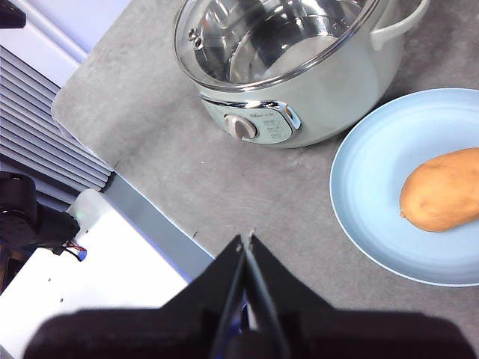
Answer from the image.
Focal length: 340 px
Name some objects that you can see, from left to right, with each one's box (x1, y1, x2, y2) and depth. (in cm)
1. white electric cooking pot: [174, 0, 430, 147], 34.8 cm
2. glass pot lid: [174, 0, 379, 90], 45.1 cm
3. light blue plate: [330, 88, 479, 286], 37.1 cm

